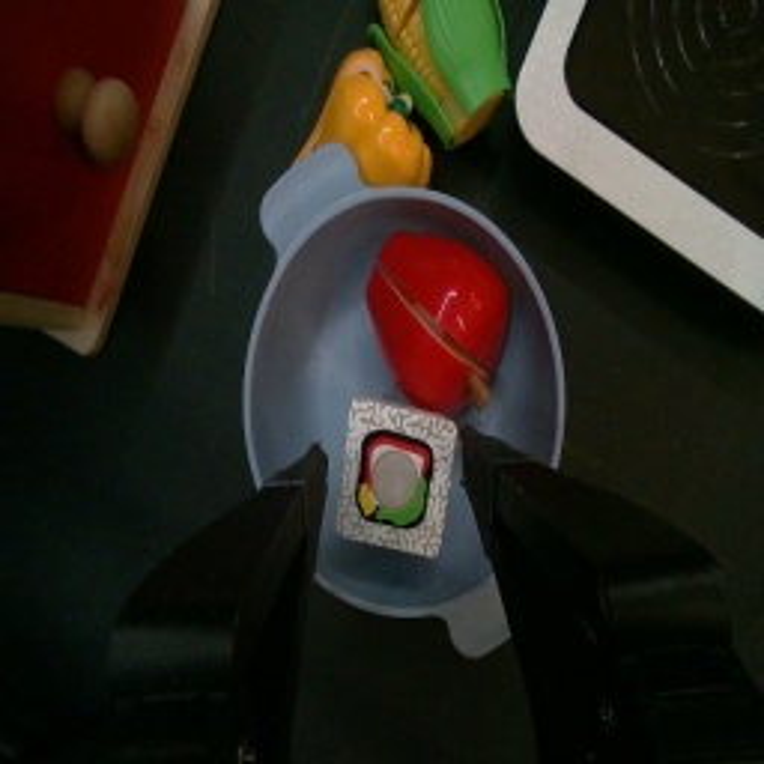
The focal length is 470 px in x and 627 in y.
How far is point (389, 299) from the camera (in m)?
0.178
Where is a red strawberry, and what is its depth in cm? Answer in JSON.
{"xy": [446, 311], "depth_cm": 16.8}
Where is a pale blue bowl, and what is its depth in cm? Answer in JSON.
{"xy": [293, 314], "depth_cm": 18.7}
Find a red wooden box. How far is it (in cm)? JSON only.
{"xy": [91, 150], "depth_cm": 16.1}
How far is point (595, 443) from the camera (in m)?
0.221
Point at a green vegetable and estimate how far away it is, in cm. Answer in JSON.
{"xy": [452, 55], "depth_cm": 17.9}
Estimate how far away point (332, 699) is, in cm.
23.1
